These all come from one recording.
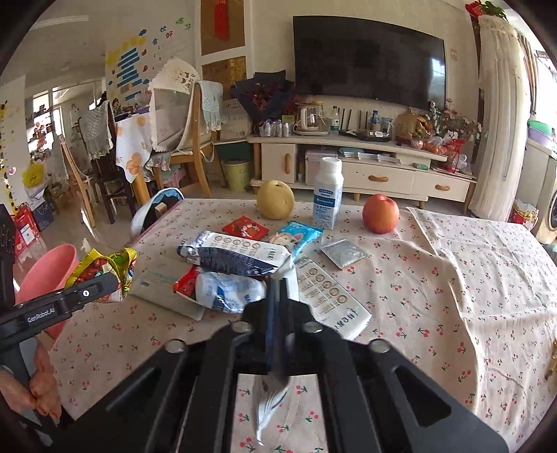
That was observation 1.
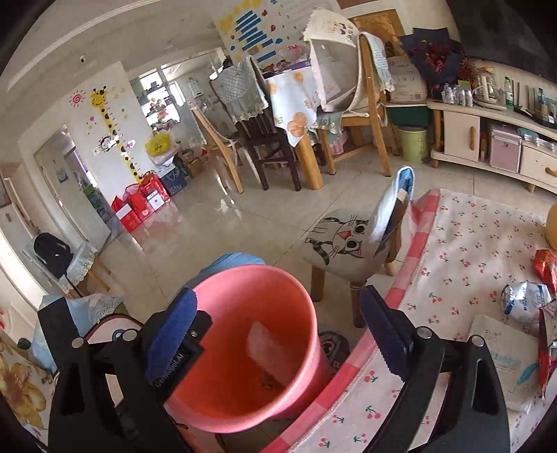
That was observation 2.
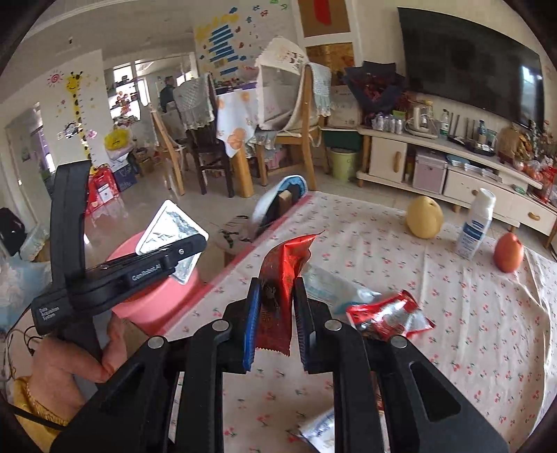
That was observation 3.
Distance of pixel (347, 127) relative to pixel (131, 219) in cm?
201.9 centimeters
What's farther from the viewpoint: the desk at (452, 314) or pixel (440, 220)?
pixel (440, 220)
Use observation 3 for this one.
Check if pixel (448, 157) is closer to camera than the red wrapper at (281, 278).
no
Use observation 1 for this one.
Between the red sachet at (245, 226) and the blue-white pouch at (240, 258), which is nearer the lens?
the blue-white pouch
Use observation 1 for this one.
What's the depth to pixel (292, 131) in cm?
141.8 centimeters
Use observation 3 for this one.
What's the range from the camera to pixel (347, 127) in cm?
137.6 centimeters
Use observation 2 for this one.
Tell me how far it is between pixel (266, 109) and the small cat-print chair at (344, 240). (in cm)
87.9 centimeters
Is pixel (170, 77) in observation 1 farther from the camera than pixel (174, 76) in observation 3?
no
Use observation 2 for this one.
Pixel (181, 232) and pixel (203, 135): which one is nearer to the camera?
pixel (203, 135)
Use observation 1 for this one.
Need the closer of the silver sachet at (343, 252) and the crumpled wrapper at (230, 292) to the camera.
the crumpled wrapper
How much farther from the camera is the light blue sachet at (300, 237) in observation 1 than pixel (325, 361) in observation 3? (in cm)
29.7 centimeters
